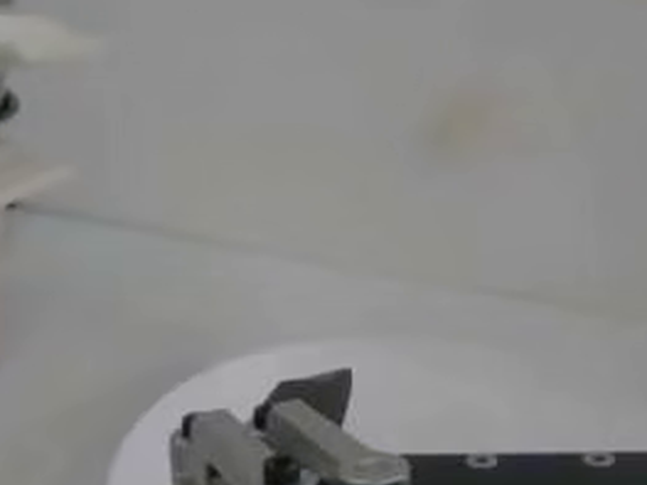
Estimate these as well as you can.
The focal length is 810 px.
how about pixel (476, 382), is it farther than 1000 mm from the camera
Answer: No.
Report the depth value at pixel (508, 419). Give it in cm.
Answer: Looks like 48.7 cm.
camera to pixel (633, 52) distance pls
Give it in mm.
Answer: Its depth is about 656 mm.
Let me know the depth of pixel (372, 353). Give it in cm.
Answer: Pixel (372, 353) sits about 51.0 cm away.
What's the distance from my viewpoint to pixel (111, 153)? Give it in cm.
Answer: Approximately 72.9 cm.
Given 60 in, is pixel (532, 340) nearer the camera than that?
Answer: Yes.
